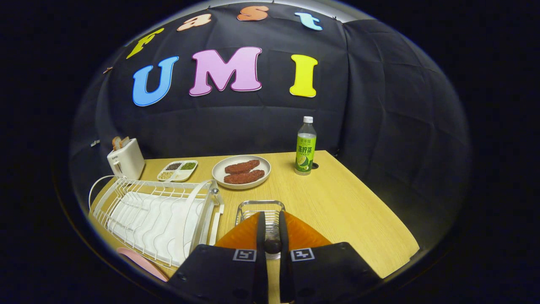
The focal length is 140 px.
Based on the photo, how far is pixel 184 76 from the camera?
0.447 metres

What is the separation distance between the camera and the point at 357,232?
8.68 inches

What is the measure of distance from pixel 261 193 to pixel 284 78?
0.604 meters

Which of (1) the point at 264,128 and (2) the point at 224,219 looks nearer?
(2) the point at 224,219

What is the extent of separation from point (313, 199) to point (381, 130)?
0.623m

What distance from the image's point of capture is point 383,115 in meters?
0.540

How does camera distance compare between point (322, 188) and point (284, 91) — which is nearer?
point (322, 188)

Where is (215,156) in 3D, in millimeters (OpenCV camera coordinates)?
(-270, -6, 609)

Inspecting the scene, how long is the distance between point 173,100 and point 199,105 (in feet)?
0.522

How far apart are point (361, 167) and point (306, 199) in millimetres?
635

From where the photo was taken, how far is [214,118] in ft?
1.939

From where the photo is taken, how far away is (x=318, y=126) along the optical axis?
744mm

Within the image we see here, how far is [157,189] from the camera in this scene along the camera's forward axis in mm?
321

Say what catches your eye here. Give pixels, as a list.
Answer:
- spoon [272, 245]

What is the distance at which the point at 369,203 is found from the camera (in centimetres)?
30.1

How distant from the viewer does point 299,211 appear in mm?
305

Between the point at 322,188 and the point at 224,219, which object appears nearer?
the point at 224,219

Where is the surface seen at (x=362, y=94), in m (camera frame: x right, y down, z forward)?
(0.531, -0.431, 0.620)
